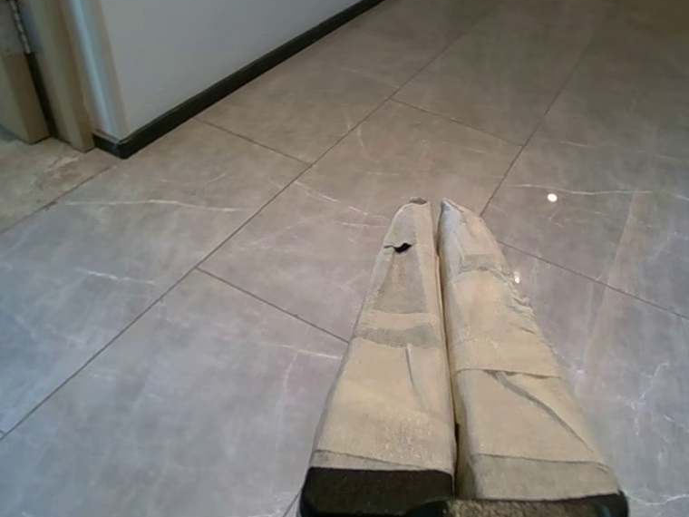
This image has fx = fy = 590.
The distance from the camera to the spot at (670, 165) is 151.2 cm.
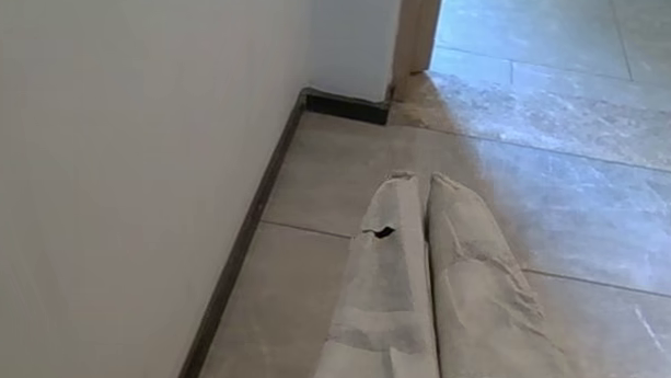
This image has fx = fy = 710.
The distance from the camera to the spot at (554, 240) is 121.5 cm.
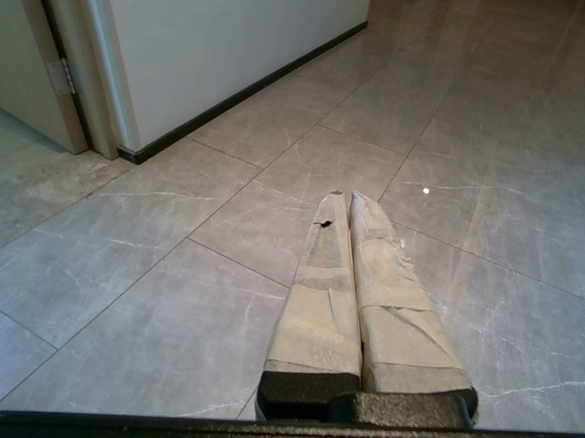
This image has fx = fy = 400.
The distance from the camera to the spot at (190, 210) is 120.4 cm.
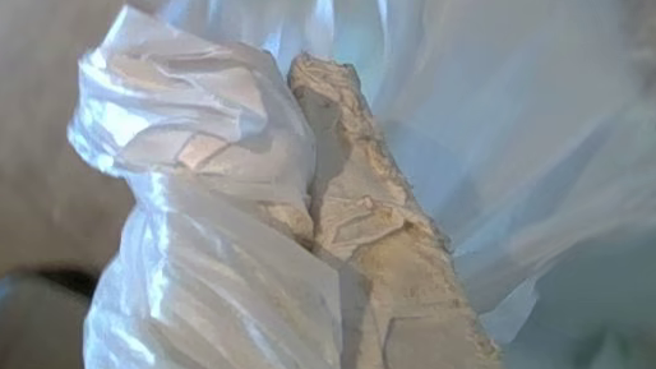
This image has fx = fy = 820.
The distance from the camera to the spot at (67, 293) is 65.8 cm.
